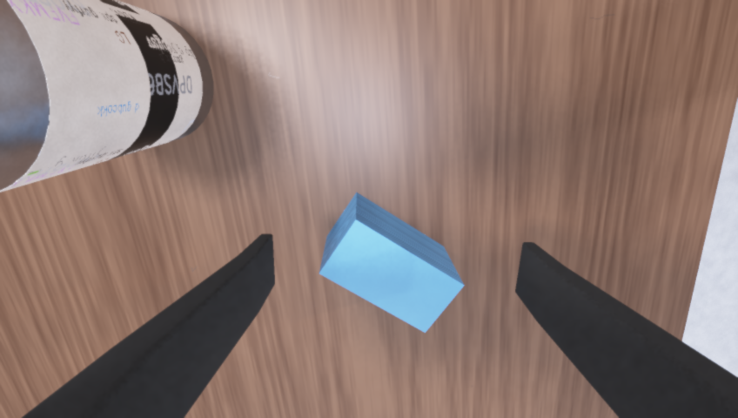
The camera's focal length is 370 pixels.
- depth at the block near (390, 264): 177 millimetres
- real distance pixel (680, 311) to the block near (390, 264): 214 millimetres
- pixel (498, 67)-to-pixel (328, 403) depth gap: 69 millimetres
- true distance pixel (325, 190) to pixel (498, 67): 115 millimetres
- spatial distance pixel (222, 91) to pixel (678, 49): 242 millimetres
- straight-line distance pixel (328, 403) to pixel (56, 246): 201 millimetres
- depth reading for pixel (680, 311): 246 millimetres
